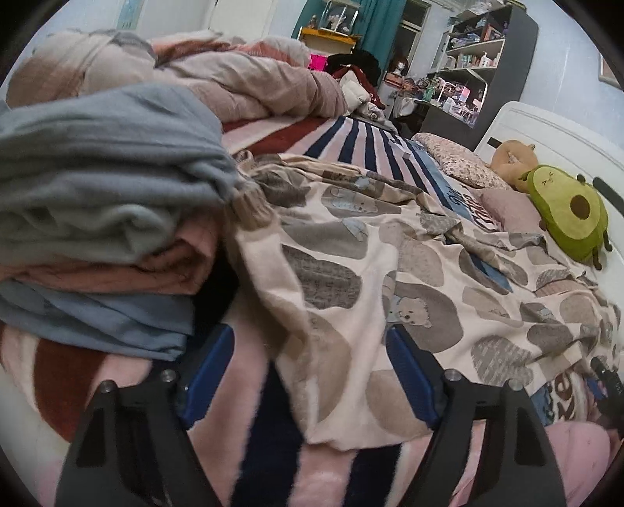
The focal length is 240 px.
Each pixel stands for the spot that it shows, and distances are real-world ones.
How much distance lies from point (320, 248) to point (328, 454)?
18.1 centimetres

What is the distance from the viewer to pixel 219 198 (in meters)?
0.115

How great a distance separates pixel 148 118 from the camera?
0.093 m

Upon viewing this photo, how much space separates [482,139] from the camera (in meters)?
1.079

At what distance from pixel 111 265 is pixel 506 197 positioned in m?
0.878

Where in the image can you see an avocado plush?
(566,211)

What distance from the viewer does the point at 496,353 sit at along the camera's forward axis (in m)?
0.190

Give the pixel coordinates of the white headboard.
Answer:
[554, 137]

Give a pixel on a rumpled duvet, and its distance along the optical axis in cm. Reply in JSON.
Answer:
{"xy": [234, 82], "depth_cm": 46.8}

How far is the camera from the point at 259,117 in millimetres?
610

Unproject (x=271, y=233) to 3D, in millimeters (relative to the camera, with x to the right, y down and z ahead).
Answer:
(-21, -16, 129)

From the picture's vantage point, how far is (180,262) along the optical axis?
4.98 inches

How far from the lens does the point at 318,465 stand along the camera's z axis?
0.334 feet

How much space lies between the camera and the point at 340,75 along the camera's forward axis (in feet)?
4.966

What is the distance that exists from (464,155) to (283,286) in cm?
128.7

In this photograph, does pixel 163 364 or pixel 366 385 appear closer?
pixel 163 364

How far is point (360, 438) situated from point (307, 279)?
130 mm

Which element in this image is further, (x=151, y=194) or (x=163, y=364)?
(x=163, y=364)

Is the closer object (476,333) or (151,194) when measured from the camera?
(151,194)

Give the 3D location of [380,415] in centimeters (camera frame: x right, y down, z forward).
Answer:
(4.6, 10.1, 13.0)
